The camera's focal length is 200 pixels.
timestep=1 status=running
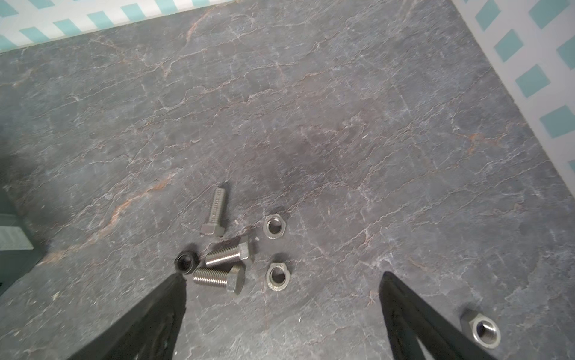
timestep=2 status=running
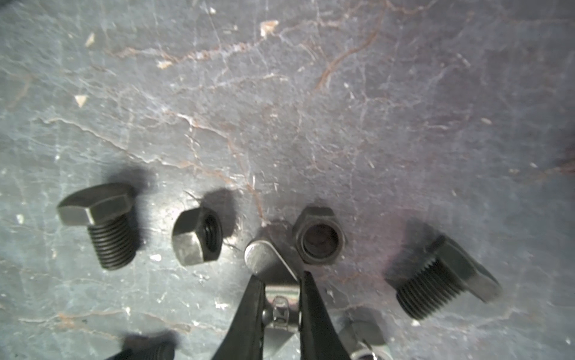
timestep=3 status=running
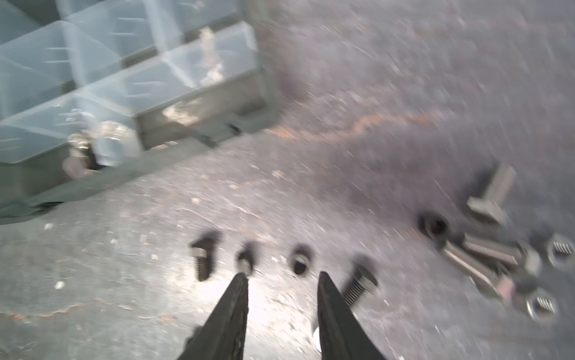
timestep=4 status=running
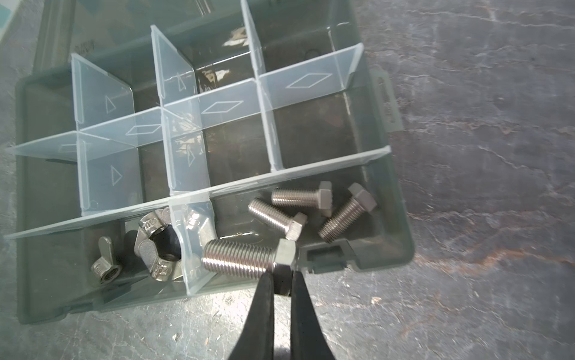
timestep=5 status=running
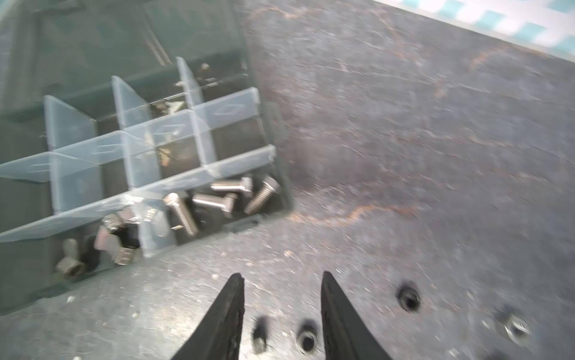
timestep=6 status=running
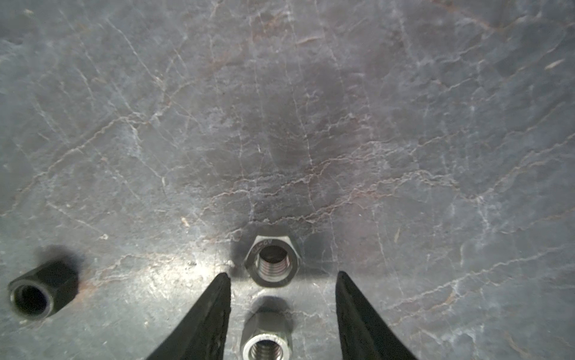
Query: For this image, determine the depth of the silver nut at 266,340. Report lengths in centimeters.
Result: 10.8 centimeters
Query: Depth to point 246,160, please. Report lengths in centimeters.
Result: 9.5 centimeters
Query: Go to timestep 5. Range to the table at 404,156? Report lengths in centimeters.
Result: 26.2 centimeters
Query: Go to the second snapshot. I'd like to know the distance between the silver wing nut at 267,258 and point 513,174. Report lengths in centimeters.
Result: 11.1 centimeters
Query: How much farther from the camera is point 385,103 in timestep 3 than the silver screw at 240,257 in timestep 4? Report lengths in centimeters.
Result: 10.0 centimeters
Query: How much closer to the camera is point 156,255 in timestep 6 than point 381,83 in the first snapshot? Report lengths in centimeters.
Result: 17.2 centimeters
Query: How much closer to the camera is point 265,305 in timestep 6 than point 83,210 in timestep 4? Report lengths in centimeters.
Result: 4.0 centimeters
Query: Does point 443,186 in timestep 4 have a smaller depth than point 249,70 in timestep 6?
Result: No
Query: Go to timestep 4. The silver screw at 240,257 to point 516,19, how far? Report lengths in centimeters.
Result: 28.3 centimeters
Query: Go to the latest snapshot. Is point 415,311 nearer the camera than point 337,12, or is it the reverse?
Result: Point 337,12
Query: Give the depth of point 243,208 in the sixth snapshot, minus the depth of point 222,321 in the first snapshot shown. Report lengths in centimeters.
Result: -10.7 centimeters
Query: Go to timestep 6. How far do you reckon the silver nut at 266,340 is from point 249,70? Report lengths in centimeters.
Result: 12.8 centimeters
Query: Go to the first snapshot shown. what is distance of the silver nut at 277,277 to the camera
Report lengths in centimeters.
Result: 21.3 centimeters
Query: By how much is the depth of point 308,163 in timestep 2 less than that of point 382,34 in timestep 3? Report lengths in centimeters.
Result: 12.0 centimeters
